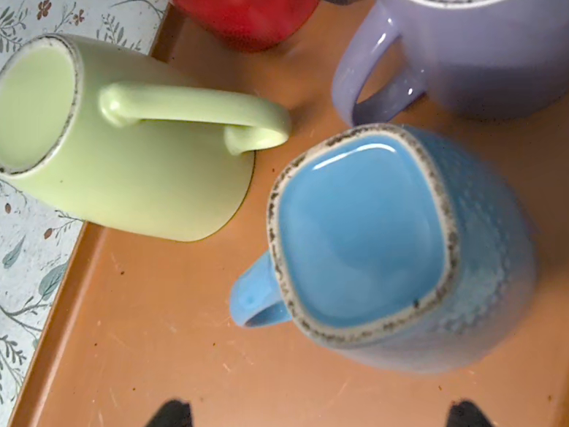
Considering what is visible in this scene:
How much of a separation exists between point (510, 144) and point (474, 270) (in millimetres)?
109

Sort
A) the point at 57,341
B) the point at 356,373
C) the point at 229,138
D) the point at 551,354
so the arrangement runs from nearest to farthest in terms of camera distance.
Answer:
the point at 551,354 → the point at 356,373 → the point at 229,138 → the point at 57,341

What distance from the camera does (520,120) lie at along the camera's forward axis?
0.671ft

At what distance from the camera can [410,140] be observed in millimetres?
122

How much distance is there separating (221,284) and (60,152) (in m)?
0.109

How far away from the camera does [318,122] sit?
0.254 m

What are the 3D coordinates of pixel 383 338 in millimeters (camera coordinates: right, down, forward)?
(24, 27, 120)

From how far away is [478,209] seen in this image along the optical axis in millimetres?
128

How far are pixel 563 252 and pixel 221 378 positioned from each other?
170 mm

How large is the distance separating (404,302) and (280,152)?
0.156 m

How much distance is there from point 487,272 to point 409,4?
0.261ft

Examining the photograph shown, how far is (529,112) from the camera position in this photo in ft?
0.657

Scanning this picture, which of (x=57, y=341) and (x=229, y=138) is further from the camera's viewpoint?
(x=57, y=341)

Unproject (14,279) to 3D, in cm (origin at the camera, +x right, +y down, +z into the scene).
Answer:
(-18.0, 3.9, 35.4)

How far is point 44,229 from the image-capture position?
348 mm

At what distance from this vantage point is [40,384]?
12.52 inches

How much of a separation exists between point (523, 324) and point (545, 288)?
0.053 feet

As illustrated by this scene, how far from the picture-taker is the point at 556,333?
0.624 ft

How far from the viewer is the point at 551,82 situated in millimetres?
178

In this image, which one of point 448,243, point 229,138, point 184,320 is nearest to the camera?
point 448,243

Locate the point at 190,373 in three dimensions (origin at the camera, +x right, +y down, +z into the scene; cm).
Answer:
(-4.7, 7.6, 27.1)

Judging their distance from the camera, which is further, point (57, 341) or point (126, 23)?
point (126, 23)

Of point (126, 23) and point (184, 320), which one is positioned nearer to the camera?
point (184, 320)
